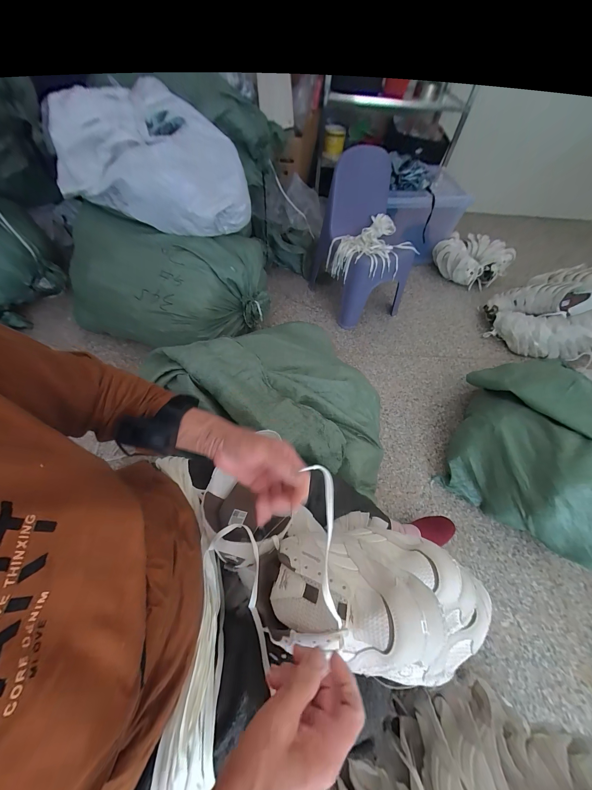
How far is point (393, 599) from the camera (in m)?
0.275
